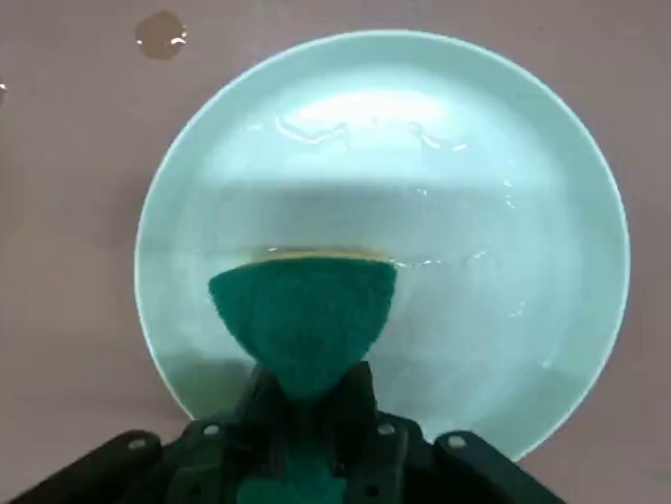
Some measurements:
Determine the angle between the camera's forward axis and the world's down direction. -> 13°
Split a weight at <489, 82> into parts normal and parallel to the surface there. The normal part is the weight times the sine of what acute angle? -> 38°
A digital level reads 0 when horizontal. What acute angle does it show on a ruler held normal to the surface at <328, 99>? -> 76°
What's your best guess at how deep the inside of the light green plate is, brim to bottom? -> 17 millimetres
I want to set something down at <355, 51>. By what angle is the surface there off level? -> 55°
